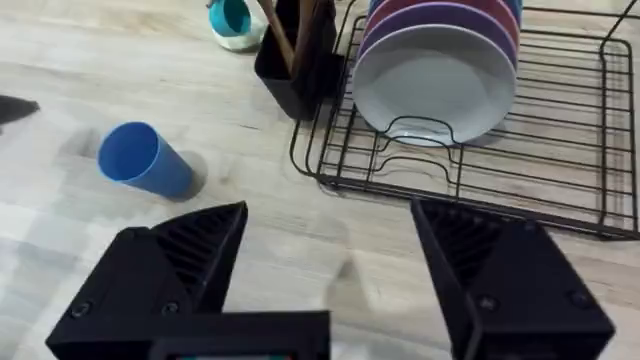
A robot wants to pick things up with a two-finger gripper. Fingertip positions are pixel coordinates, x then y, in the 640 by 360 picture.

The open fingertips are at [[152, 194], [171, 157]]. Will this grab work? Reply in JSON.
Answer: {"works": false, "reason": "finger_hits_object"}

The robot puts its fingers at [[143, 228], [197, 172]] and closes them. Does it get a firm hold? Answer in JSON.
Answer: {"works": false, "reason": "misses"}

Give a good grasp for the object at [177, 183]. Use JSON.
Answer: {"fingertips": [[138, 198], [178, 141]]}

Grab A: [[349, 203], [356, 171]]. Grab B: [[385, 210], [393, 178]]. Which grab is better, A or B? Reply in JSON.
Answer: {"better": "A", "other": "off_balance"}

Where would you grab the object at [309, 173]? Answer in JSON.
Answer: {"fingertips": [[331, 201], [344, 164]]}

